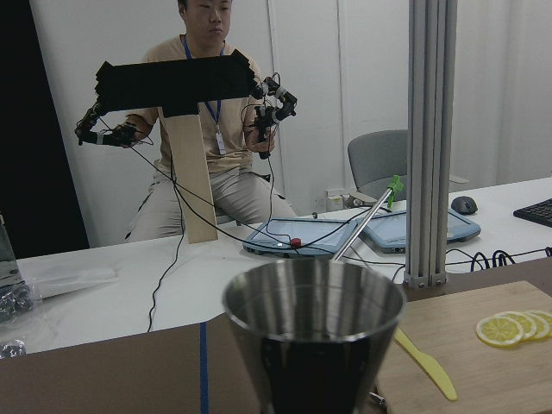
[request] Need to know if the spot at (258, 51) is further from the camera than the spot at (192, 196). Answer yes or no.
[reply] Yes
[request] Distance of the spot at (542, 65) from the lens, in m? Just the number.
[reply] 2.18
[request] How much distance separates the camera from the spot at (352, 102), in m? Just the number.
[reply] 2.59
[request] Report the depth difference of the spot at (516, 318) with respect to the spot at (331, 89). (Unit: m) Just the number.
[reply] -1.97
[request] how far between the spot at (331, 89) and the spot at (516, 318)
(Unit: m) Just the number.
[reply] 2.17
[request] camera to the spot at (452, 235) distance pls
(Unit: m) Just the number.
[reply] 1.07
